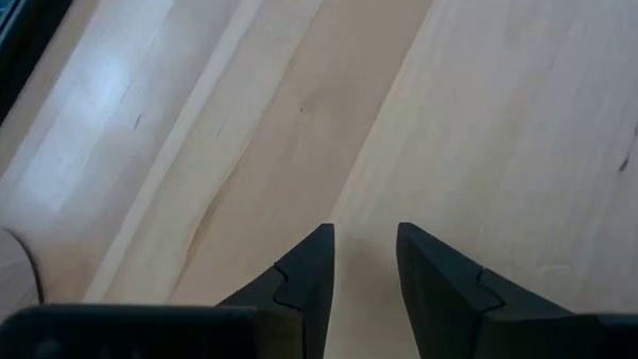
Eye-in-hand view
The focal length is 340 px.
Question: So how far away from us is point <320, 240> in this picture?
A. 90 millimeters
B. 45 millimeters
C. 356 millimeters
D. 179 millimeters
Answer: A.

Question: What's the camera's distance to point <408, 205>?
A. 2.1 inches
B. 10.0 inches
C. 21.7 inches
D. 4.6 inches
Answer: D.

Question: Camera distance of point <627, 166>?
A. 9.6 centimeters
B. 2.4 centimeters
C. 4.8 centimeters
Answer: A.

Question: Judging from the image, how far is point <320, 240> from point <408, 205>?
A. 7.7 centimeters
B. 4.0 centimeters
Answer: B.

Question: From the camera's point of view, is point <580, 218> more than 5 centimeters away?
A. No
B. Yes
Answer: B.

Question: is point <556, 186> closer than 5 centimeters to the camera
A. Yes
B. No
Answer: B.

